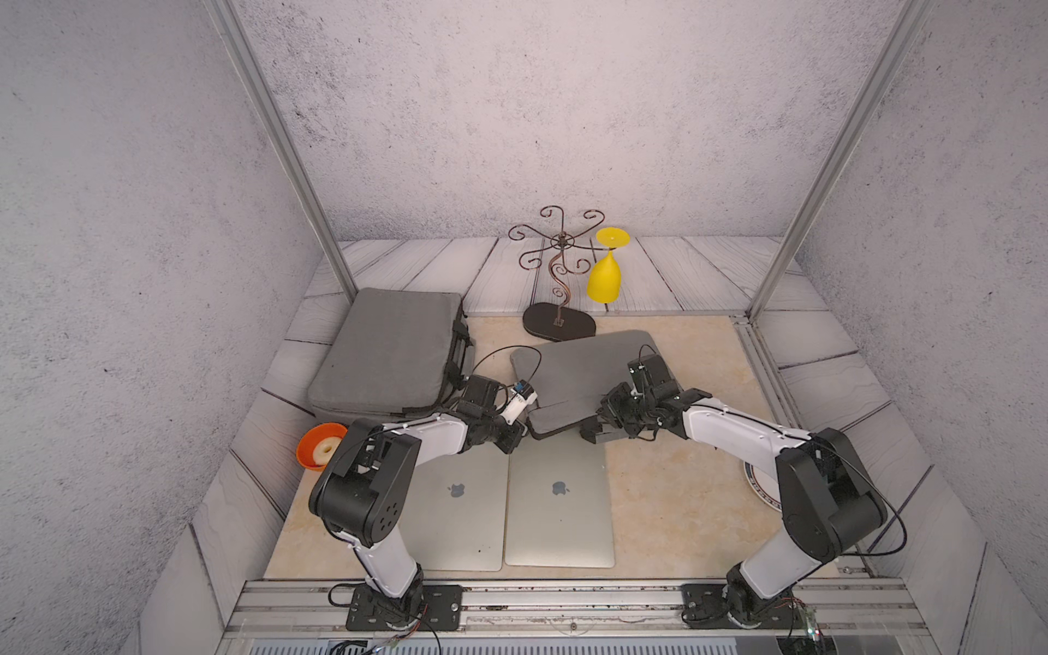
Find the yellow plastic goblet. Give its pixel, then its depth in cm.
(603, 274), 97.9 cm
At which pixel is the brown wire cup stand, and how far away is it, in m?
(559, 320), 1.180 m
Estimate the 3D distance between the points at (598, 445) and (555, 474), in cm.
12.1
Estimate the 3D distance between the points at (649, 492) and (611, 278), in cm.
48.9
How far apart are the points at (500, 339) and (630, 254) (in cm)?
42.9
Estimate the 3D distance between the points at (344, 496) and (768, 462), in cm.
51.5
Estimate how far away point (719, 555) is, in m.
0.806
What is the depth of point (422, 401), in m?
0.948
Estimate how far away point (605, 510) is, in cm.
86.2
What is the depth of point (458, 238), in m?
1.085
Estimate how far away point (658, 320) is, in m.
1.225
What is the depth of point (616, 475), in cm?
91.9
